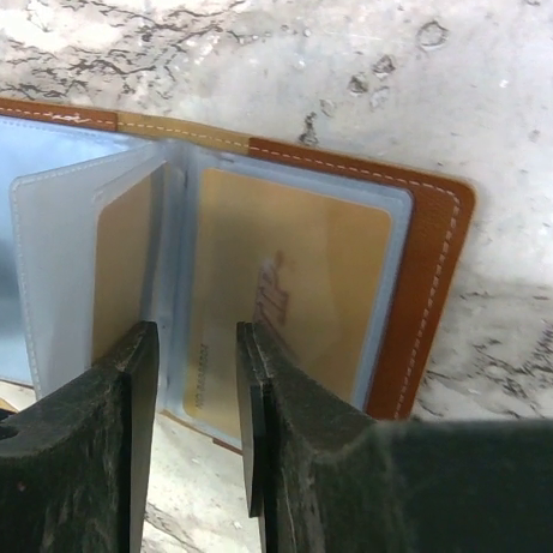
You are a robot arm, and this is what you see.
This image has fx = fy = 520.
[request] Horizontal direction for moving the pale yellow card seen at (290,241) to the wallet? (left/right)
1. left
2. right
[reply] 1
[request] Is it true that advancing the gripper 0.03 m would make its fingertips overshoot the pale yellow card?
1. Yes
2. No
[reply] 1
